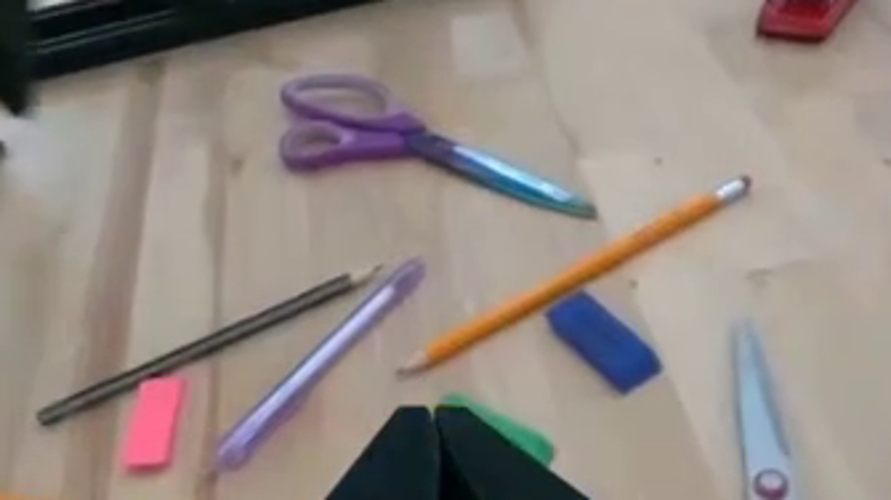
Q1. If this photo were turned upside down, would the dark pencil near (336, 285) show up to the left or right of the thin pencil near (698, 208)?
A1. right

Q2. Would cropping away the right half of the photo leave the pink eraser in it?
A2. yes

Q3. If the image is revealed gradually from the bottom up, which of the pink eraser or the thin pencil near (698, 208) appears first?
A3. the pink eraser

Q4. Suppose the camera faces due south. Is the dark pencil near (336, 285) on the east or west side of the thin pencil near (698, 208)?
A4. east

Q5. If you pan a magnifier upward starting at the photo's bottom edge, which of the thin pencil near (698, 208) or the dark pencil near (336, 285) does it pass over first?
A5. the dark pencil

Q6. If the left side of the image is trimmed away right up to the gripper, is the pink eraser removed?
A6. yes

